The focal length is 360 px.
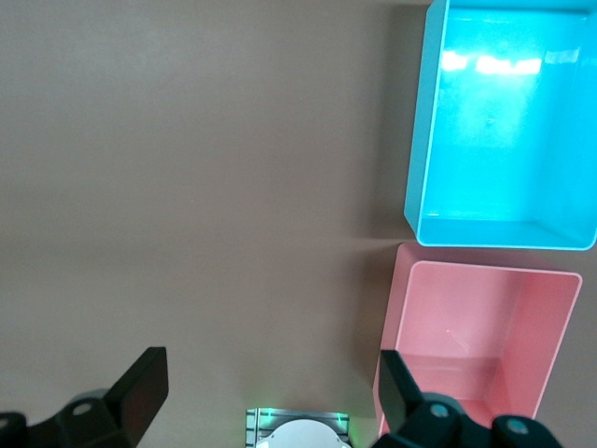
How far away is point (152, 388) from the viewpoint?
5.33 inches

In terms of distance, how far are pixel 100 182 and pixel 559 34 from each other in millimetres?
667

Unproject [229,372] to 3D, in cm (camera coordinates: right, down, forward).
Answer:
(-12.4, 25.5, 62.1)

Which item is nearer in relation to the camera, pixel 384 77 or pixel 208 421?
pixel 384 77

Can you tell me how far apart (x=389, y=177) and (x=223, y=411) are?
49.8 centimetres

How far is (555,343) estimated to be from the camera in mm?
502

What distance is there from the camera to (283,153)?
1.691ft

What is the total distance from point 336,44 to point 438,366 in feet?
1.769

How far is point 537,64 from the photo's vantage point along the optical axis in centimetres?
48.8

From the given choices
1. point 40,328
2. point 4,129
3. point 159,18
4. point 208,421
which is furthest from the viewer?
point 208,421

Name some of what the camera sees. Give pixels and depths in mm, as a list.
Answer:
- blue bin (415,139): 494 mm
- pink bin (476,317): 594 mm

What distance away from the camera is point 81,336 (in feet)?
1.960

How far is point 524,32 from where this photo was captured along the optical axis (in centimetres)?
47.6

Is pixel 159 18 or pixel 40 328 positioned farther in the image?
pixel 40 328

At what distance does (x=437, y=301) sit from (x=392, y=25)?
1.358 ft

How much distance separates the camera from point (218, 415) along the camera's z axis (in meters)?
0.647

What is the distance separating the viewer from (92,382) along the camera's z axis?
62.5 cm

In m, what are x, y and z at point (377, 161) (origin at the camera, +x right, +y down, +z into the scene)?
(0.110, -0.092, 0.521)
